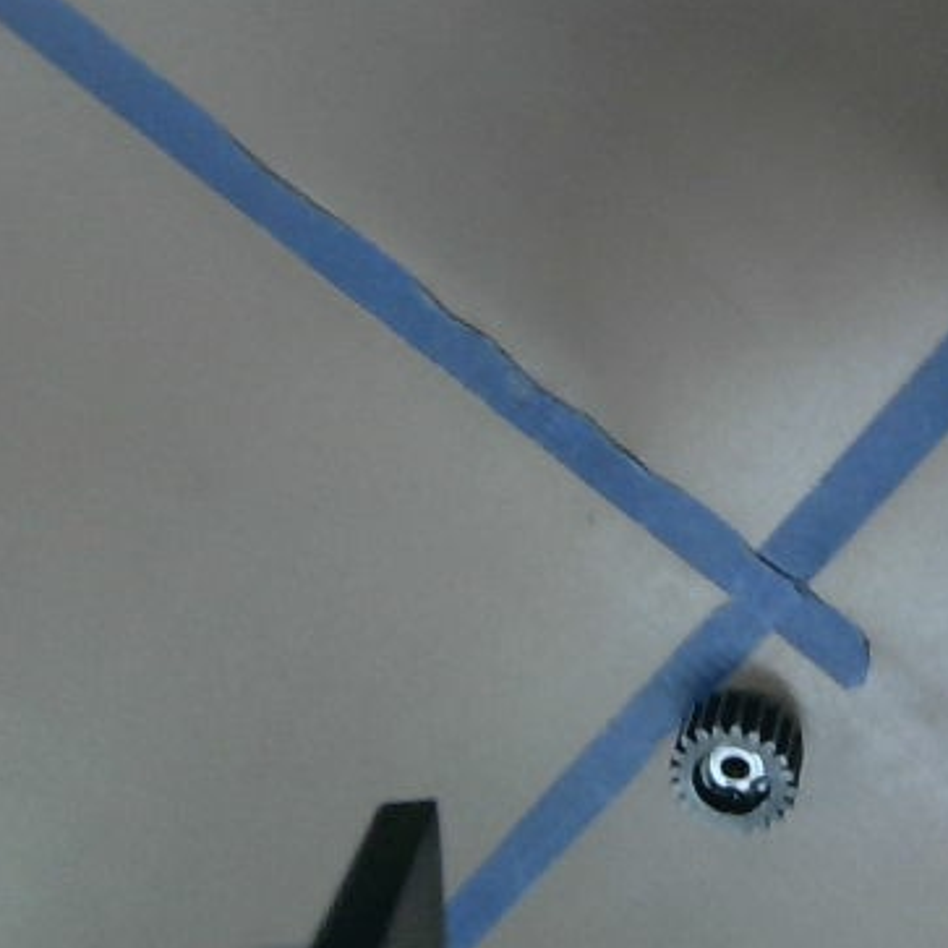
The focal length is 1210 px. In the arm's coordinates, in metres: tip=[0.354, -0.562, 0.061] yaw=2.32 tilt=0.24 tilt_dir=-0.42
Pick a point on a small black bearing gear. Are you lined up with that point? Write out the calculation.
Small black bearing gear: pixel (737, 758)
Going straight down, the gripper lands at: (799, 651)
Gap right in the image ≈ -0.012 m
Gap up in the image ≈ -0.022 m
Image right, in the arm's axes = (cos(yaw), sin(yaw)) = (cos(2.32), sin(2.32)) = (-0.681, 0.732)
Image up, in the arm's axes = (-sin(yaw), cos(yaw)) = (-0.732, -0.681)
Move = gap right × image right + gap up × image up = -0.012 × (-0.681, 0.732) + (-0.022) × (-0.732, -0.681) = (0.024, 0.006) m
New position = tip + move = (0.354, -0.562) + (0.024, 0.006) = (0.378, -0.556) m
Distance to move = √(0.024² + 0.006²) = 0.025 m
Lined up (within 0.02 m)? 0.025 ≥ 0.02, so no
